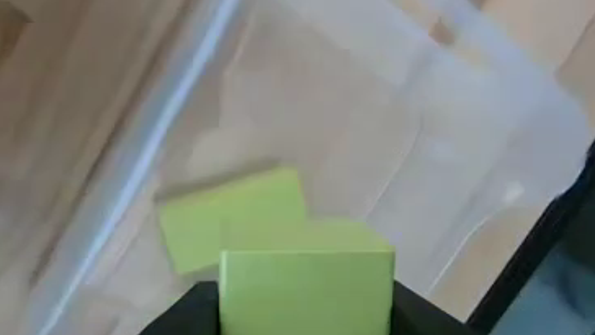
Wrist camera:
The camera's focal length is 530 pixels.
Prompt: Tell me the distance from the camera to the yellow-green cube at (x=306, y=329).
Response: 8.8cm or so.

Prompt: What's the camera depth reading for the spot at (x=550, y=30)?
Response: Roughly 26.8cm.

Prompt: depth of the spot at (x=278, y=105)
Response: Maybe 22.6cm.

Prompt: Depth estimate for the spot at (x=420, y=208), please.
Response: About 26.9cm.

